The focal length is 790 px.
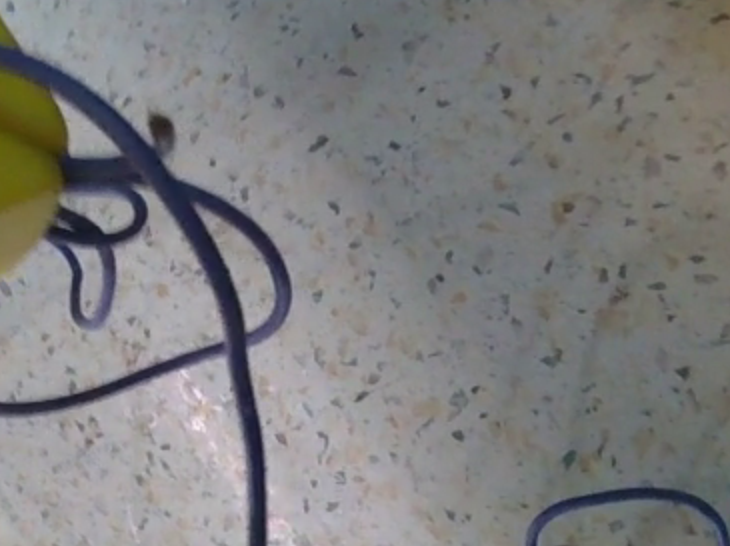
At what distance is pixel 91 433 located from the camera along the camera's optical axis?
0.540ft

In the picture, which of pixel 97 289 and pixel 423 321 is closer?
pixel 423 321

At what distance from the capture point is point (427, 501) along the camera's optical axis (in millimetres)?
141

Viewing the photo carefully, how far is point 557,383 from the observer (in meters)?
0.135

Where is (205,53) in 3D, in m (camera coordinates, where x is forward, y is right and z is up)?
(0.162, -0.033, 0.045)

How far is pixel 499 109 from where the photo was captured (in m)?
0.142

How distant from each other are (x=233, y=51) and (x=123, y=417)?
0.260 ft

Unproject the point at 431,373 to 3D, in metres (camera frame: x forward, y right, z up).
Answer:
(0.142, 0.012, -0.018)

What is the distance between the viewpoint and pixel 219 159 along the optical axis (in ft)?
0.521

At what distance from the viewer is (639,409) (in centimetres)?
13.1

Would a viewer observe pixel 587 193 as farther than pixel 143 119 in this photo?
No

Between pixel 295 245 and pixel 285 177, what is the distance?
0.045 feet

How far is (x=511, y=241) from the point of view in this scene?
0.457ft

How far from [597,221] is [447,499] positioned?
0.179 ft

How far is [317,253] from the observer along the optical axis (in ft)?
0.495

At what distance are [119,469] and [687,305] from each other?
0.115 metres
